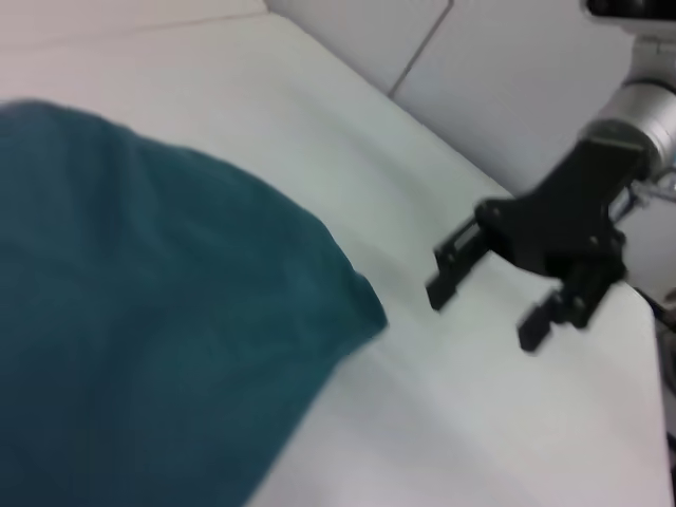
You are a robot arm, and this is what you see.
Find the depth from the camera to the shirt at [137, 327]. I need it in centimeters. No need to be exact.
34 cm or so.
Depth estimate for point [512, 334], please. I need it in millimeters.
The depth is 552 mm.
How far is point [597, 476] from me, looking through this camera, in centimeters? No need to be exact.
Maybe 47 cm.
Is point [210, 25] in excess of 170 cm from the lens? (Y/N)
N
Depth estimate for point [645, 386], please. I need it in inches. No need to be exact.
About 24 in from the camera.
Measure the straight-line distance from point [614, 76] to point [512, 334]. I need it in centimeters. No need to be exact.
About 36 cm apart.
